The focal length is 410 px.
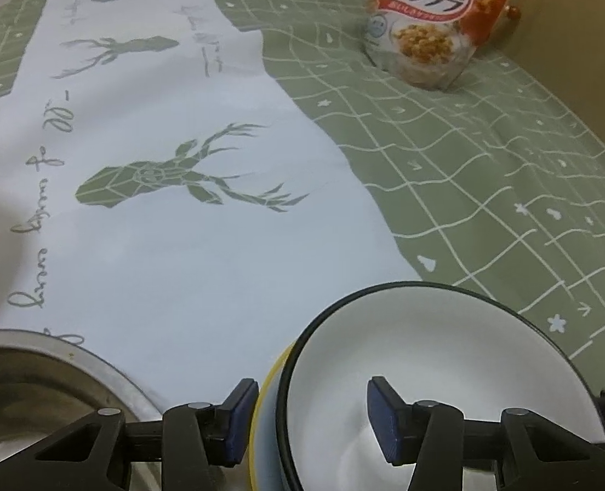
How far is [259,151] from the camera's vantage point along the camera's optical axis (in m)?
0.33

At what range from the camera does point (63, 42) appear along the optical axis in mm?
437

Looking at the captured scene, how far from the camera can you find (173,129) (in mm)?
329

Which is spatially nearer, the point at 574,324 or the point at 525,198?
the point at 574,324

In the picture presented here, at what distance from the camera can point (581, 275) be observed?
0.30 m

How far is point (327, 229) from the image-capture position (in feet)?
0.93

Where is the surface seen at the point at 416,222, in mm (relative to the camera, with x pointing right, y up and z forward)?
(87, 19, 310)

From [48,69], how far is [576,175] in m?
0.67

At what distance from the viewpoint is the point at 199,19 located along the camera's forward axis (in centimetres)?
52.2

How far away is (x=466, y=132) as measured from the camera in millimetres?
388

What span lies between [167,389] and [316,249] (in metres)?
0.13

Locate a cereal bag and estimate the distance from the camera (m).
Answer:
(436, 7), 0.458 m

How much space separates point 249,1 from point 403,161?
46.5 cm

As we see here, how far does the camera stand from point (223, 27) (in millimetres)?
520

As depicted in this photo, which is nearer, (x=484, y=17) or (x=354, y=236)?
(x=354, y=236)

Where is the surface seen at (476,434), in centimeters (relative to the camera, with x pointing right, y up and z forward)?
(4.3, -4.5, 8.6)

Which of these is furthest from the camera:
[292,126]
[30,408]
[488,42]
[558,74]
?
[488,42]

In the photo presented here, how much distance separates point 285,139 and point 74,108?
0.609 feet

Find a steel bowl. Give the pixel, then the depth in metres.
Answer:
(9,408), 0.139 metres
